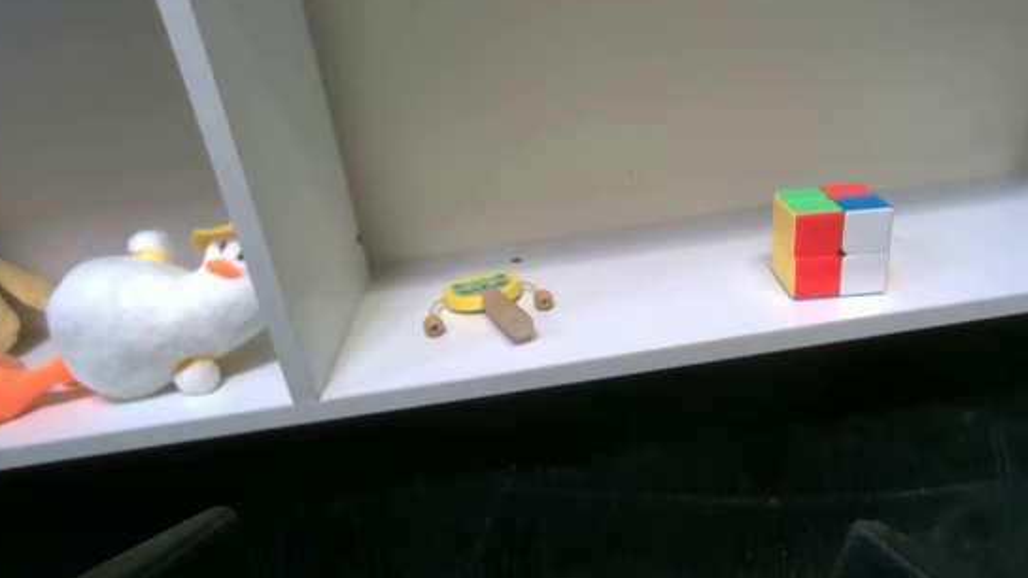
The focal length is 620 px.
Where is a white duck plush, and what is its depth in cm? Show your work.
Position in the image: (140, 320)
Edge pixels: (97, 260), (117, 398)
Apparent span = √((117 - 97)² + (398 - 260)²) = 139 px
Physical span ≈ 7.2 cm
Depth = focal length × physical span / apparent span = 620 × 7.2 / 139 = 32.1 cm
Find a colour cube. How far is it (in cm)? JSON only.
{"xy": [832, 242], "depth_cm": 32.6}
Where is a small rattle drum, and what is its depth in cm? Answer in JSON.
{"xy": [484, 299], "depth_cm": 37.1}
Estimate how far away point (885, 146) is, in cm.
45.4
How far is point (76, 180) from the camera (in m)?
0.401
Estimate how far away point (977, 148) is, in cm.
46.1
